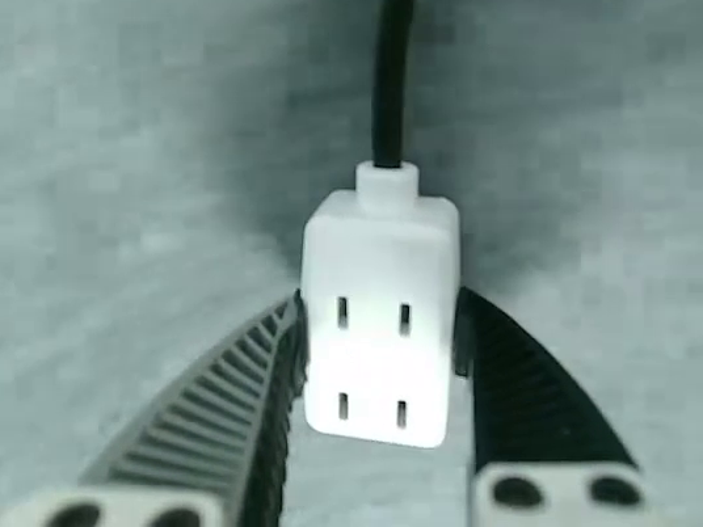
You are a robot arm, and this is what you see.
The picture puts the boxy white socket seen at (378, 252) at a depth of 4 inches.
The longest side of the boxy white socket seen at (378, 252) is approximately 2 inches.
